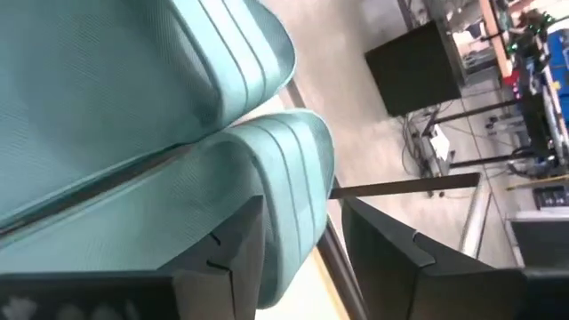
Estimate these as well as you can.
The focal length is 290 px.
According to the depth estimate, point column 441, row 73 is 6.6 feet from the camera.
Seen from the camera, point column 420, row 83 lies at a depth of 6.9 feet.
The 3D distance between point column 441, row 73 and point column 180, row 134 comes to 7.4 feet.
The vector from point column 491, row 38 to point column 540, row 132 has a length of 2.5 feet.
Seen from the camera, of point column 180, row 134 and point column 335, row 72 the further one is point column 335, row 72.
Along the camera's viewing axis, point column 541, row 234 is 12.6 feet out.
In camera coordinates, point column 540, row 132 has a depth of 6.7 feet.
